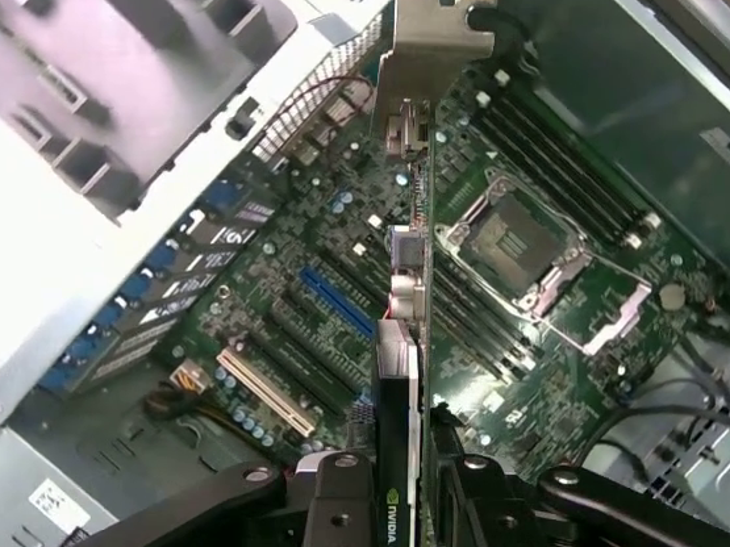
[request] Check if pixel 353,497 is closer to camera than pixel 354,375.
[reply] yes
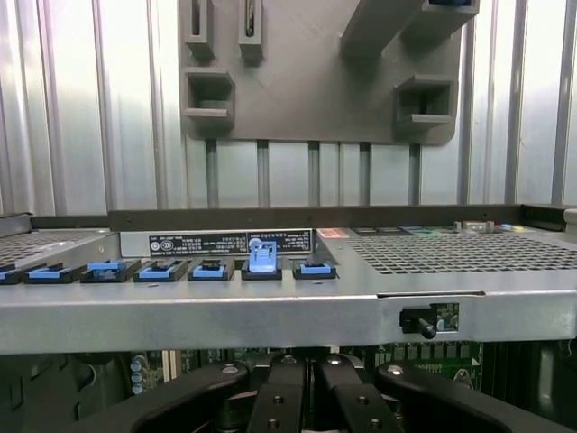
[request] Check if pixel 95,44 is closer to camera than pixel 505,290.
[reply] no
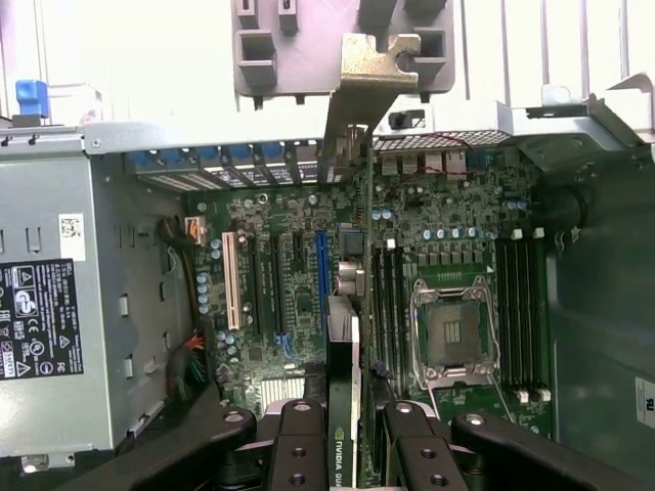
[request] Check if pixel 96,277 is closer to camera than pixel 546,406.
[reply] yes
